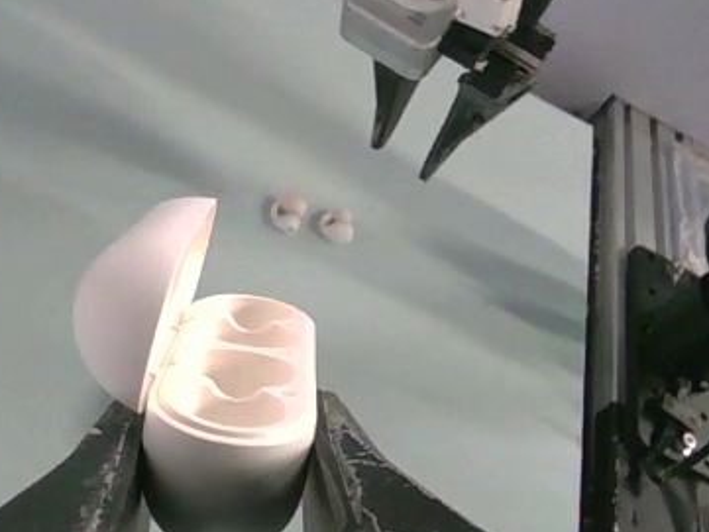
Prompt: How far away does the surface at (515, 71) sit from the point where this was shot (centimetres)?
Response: 38.4 centimetres.

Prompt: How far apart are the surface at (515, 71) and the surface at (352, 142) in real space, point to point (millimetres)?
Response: 276 millimetres.

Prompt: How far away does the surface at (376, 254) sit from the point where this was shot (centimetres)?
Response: 58.7 centimetres.

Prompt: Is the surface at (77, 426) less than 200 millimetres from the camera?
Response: No.

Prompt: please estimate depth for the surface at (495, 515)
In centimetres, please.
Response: 49.8 centimetres.

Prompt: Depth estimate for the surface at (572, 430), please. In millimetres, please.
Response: 569 millimetres.

